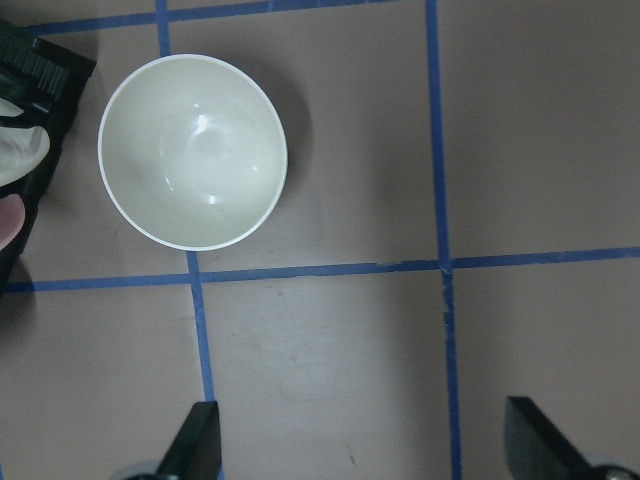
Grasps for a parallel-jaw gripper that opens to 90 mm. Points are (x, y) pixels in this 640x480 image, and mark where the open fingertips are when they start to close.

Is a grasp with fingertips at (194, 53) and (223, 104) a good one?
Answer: No

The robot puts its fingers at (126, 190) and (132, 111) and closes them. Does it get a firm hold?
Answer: No

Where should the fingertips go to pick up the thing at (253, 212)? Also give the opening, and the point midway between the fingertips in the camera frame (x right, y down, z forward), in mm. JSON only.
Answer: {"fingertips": [[238, 138], [303, 103]], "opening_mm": 62, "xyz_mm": [-43, -101, 387]}

